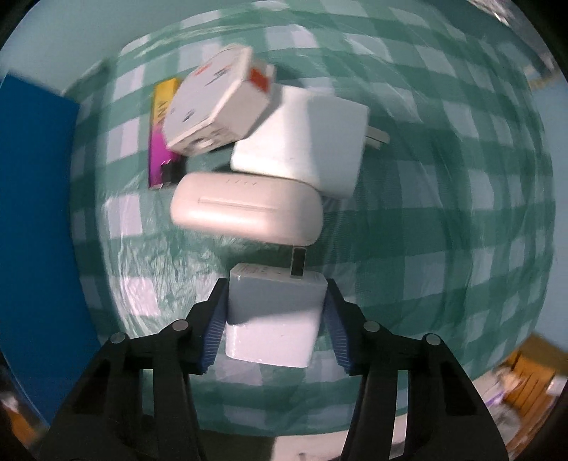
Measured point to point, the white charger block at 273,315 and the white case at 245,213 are 5.1 cm apart.
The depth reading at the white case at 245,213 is 8.4 cm.
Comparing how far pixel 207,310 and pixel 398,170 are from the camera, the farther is pixel 398,170.
